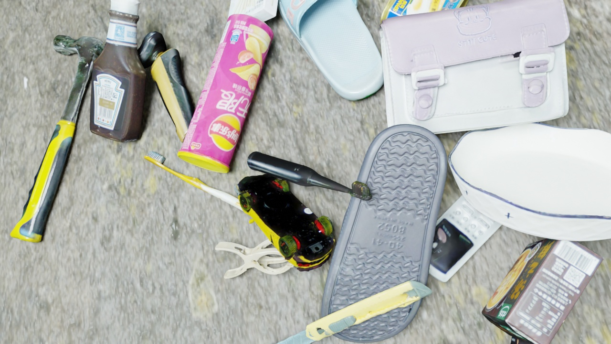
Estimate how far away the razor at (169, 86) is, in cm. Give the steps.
Edges: (144, 37), (188, 126)
Actual span across the line of sight ≈ 14.5 cm
Span in pixels = √((188 − 144)² + (126 − 37)²) = 99 px
Focal length ≈ 440 px
Depth = focal length × actual span ÷ span in pixels = 440 × 14.5 ÷ 99 = 64.4 cm
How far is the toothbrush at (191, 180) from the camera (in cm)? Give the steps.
Edges: (147, 154), (241, 207)
Actual span across the line of sight ≈ 15.1 cm
Span in pixels = √((241 − 147)² + (207 − 154)²) = 108 px
Depth = focal length × actual span ÷ span in pixels = 440 × 15.1 ÷ 108 = 61.5 cm
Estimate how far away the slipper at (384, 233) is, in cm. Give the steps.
Edges: (415, 126), (360, 342)
Actual span across the line of sight ≈ 26.2 cm
Span in pixels = √((415 − 360)² + (342 − 126)²) = 223 px
Depth = focal length × actual span ÷ span in pixels = 440 × 26.2 ÷ 223 = 51.7 cm
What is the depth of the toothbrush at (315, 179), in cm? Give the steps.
Edges: (247, 158), (371, 195)
Actual span across the line of sight ≈ 15.5 cm
Span in pixels = √((371 − 247)² + (195 − 158)²) = 129 px
Depth = focal length × actual span ÷ span in pixels = 440 × 15.5 ÷ 129 = 52.9 cm
